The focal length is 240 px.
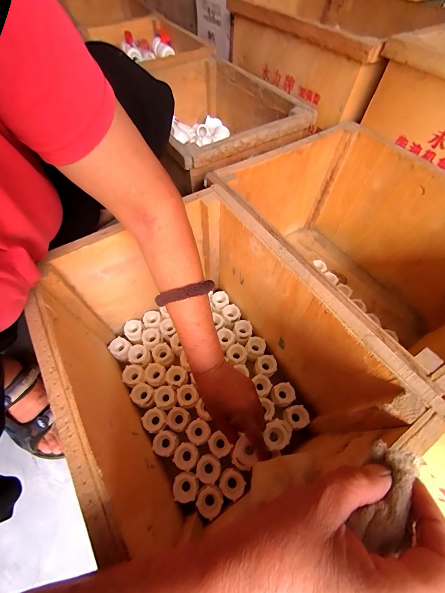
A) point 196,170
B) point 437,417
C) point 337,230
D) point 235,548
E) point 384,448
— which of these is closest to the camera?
point 235,548

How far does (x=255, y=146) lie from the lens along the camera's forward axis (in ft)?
1.671

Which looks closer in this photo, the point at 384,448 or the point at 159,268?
the point at 384,448

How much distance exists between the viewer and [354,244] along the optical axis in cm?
63.2

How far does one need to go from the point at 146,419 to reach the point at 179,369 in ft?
0.332

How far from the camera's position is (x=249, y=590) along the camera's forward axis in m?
0.117

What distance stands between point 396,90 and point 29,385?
0.812m

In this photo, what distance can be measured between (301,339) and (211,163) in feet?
1.207

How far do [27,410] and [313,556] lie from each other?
0.464 meters

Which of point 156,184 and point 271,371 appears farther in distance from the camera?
point 271,371

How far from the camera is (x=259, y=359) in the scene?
17.77 inches

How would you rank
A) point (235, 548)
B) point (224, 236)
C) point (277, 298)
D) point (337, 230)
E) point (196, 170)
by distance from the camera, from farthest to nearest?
point (337, 230), point (196, 170), point (224, 236), point (277, 298), point (235, 548)

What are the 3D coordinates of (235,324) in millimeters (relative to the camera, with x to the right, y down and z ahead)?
(26, 61, 492)

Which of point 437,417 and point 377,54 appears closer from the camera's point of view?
point 437,417

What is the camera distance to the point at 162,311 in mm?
501

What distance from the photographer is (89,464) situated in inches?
7.30

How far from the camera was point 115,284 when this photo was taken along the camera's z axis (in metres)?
0.399

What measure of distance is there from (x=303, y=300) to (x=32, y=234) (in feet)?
0.988

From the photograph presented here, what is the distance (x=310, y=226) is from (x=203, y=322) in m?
0.535

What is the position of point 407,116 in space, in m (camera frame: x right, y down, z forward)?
(0.322, -0.311, 0.459)

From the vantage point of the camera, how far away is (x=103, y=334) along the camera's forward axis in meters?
0.445

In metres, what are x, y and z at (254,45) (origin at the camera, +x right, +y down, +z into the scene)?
(0.076, -0.614, 0.646)

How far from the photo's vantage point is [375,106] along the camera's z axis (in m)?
0.494
